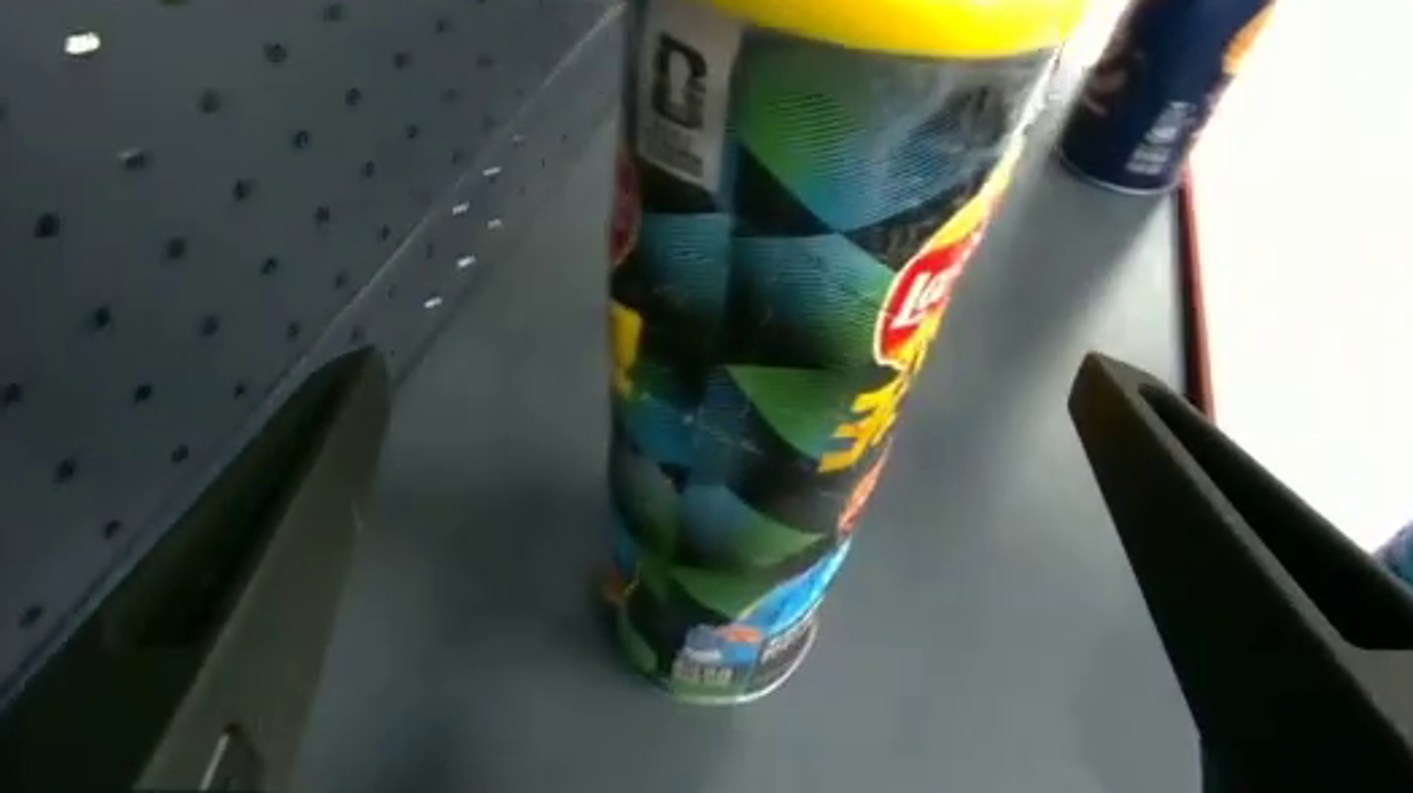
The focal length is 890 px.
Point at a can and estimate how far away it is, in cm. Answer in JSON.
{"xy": [1190, 25], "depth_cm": 38.1}
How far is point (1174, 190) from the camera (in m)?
0.445
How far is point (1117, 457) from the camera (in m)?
0.114
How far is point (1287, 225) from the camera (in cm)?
44.4
